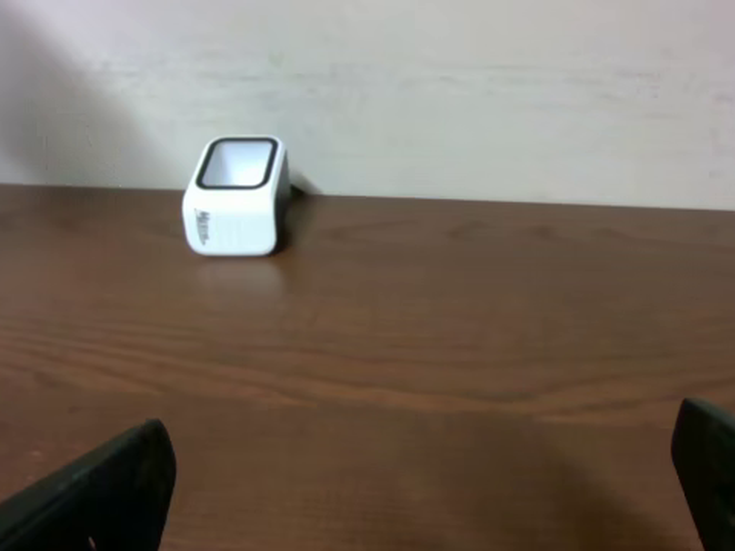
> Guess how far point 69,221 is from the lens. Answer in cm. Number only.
58.4
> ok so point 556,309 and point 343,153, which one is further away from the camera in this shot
point 343,153
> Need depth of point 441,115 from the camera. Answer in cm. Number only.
54.7
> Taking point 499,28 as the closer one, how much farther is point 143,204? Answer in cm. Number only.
12.7
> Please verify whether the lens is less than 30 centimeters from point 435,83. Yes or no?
No.
